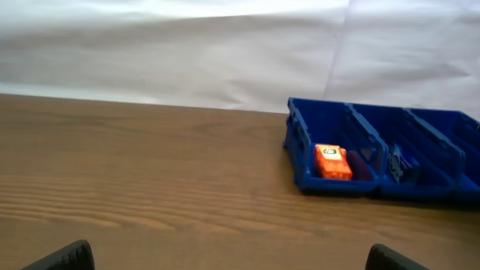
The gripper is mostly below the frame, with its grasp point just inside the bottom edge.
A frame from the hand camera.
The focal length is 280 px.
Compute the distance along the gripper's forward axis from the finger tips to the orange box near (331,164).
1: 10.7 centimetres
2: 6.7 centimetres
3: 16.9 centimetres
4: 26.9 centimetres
4
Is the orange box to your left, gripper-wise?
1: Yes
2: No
2
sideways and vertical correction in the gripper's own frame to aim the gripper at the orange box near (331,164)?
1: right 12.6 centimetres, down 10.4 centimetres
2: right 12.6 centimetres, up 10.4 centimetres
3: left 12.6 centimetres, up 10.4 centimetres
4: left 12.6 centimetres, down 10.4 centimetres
1
